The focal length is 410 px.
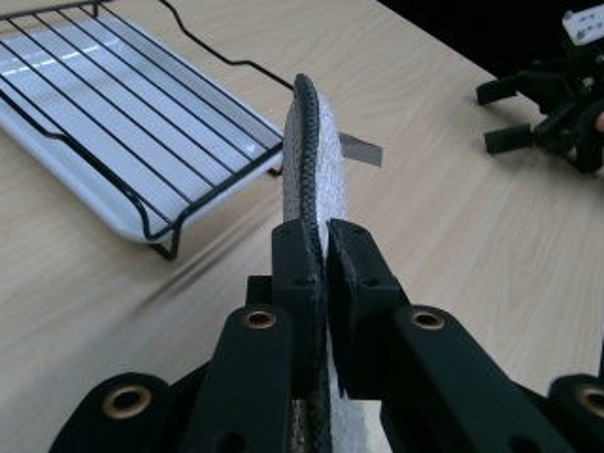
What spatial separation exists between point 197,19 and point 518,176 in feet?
1.167

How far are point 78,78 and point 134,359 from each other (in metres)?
0.208

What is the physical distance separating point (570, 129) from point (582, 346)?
0.192m

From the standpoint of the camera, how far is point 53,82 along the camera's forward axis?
0.271 meters

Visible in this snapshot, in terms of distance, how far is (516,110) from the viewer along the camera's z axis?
20.28 inches

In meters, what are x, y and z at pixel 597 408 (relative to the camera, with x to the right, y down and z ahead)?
(0.039, 0.024, 0.056)

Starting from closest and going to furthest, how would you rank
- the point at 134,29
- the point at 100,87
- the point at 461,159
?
the point at 100,87
the point at 134,29
the point at 461,159

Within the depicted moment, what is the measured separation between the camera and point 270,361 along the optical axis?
0.201ft

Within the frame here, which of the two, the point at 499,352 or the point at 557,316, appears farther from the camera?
the point at 557,316

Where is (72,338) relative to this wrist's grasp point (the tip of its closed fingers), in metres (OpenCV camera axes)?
(-0.112, 0.046, 0.073)

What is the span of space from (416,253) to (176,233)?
176 millimetres

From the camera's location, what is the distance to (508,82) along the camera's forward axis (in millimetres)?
466

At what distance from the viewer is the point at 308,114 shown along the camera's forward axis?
0.478 ft

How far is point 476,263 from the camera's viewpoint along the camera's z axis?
1.043 feet

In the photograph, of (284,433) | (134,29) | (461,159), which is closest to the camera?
(284,433)

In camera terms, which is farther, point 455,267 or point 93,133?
point 455,267

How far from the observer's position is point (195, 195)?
254 millimetres

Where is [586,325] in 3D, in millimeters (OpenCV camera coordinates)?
(214, 75, 319)

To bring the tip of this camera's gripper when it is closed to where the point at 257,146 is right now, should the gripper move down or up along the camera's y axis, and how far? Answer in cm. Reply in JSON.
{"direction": "up", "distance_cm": 6.5}

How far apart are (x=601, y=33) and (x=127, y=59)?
1.328 ft

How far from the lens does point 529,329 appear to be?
296mm

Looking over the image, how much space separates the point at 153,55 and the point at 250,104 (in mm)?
85

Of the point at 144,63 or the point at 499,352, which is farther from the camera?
the point at 144,63

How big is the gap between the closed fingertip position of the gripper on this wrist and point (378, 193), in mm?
225

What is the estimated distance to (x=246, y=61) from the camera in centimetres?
37.2

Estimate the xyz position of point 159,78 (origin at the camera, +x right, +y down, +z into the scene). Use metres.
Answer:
(-0.110, -0.115, 0.309)

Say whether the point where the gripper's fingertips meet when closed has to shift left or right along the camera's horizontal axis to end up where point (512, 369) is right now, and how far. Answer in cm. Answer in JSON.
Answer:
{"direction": "right", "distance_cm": 13.0}
